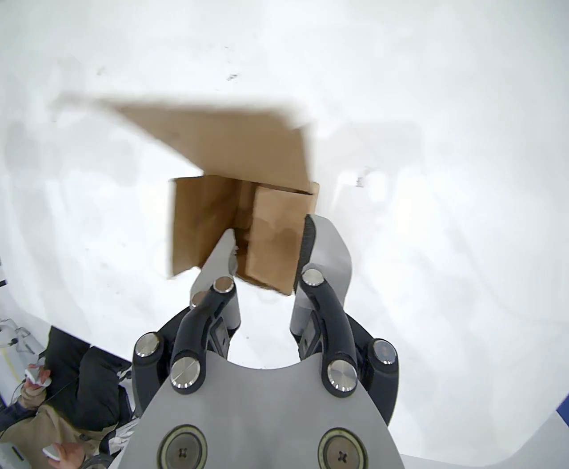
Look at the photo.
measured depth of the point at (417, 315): 8 inches
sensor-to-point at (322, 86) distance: 7 inches
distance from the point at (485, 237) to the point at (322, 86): 8 inches
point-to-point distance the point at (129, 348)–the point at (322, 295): 17 inches
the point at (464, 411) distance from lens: 9 inches
